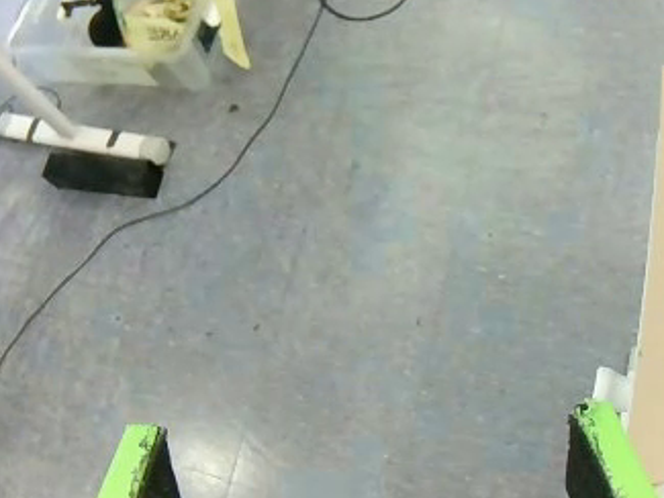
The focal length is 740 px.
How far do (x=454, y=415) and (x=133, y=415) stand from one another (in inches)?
24.88

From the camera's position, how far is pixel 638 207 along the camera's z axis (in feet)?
4.21

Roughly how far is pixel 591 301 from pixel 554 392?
0.581ft

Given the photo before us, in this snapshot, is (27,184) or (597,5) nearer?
(597,5)

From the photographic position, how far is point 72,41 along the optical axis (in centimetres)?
170.5

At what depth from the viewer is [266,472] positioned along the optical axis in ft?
4.32

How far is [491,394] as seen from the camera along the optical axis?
1.26m

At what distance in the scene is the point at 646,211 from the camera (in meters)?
1.27

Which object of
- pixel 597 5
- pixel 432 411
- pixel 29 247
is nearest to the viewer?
pixel 432 411

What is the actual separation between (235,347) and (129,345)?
0.785 feet

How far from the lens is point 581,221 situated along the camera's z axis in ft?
4.29

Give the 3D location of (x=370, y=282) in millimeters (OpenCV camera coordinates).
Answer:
(72, 64, 1386)

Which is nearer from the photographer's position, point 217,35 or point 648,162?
point 648,162

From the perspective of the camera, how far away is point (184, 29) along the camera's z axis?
151.7cm

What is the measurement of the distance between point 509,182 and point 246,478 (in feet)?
2.44

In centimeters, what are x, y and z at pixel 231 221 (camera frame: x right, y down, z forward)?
(-20.6, -5.5, 151.3)

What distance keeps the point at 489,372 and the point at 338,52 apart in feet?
2.53

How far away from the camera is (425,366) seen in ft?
4.28

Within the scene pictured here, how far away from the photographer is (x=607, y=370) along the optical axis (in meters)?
1.21

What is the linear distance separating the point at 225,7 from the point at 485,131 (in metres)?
0.61

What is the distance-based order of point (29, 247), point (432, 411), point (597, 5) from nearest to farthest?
point (432, 411)
point (597, 5)
point (29, 247)

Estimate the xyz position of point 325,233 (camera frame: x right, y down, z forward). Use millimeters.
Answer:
(-12, -29, 1443)

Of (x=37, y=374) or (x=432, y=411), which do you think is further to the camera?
(x=37, y=374)
